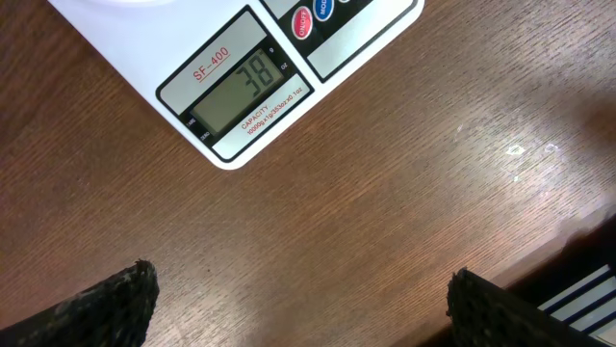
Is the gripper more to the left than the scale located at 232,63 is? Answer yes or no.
no
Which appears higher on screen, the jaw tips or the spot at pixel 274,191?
the spot at pixel 274,191
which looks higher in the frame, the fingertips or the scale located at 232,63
the scale located at 232,63
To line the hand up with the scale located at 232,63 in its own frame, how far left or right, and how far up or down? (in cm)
4.0 to the left, 5.2 up
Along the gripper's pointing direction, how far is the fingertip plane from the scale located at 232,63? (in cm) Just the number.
10.4
